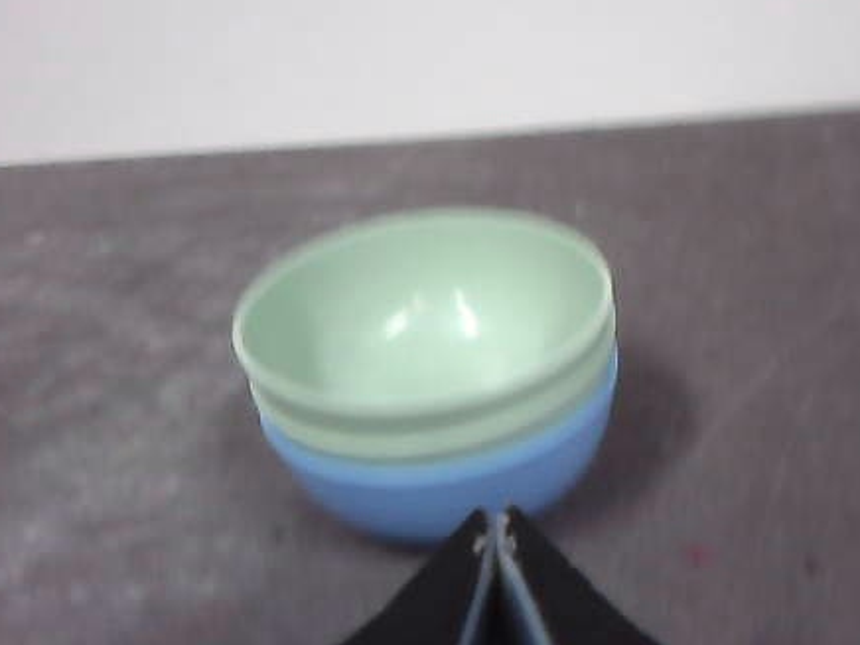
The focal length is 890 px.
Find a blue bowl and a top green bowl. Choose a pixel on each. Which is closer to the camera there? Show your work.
Blue bowl: pixel (417, 501), depth ≈ 28.8 cm
Top green bowl: pixel (413, 334), depth ≈ 39.3 cm
Compare the depths: 28.8 < 39.3
Answer: blue bowl
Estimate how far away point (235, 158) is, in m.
0.798
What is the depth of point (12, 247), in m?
0.659
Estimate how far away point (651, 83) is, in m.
0.727
